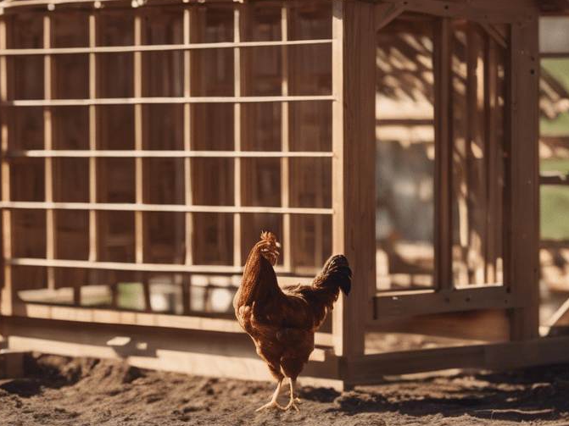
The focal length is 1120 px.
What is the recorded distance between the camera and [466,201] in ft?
32.3

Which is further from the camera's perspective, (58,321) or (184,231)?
(184,231)

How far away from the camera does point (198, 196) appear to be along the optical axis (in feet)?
28.4

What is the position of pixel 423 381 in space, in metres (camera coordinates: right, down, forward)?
(1.07, 1.31, 8.90)

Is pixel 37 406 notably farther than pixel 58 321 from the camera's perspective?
No

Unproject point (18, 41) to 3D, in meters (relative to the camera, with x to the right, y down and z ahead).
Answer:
(-2.25, -1.45, 9.32)

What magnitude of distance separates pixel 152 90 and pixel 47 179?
2343 millimetres

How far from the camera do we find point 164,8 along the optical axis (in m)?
8.55

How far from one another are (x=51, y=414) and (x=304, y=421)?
1670 millimetres

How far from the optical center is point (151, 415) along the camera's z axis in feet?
24.3

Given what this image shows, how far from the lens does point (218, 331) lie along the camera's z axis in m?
8.40

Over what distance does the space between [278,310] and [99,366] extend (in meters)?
2.34

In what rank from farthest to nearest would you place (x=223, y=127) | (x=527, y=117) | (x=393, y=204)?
(x=393, y=204) > (x=223, y=127) > (x=527, y=117)

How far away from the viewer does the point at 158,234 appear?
11.2 meters

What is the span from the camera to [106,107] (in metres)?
10.4

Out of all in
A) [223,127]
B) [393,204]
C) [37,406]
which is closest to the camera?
[37,406]

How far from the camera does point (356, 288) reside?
7891 millimetres

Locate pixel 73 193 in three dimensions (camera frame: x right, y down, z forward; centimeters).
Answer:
(-205, -19, 1078)

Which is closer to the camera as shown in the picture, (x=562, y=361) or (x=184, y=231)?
(x=562, y=361)

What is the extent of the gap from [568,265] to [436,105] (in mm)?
3278

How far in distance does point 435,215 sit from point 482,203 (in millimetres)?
1092

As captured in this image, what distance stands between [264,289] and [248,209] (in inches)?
48.3

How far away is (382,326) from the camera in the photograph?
418 inches
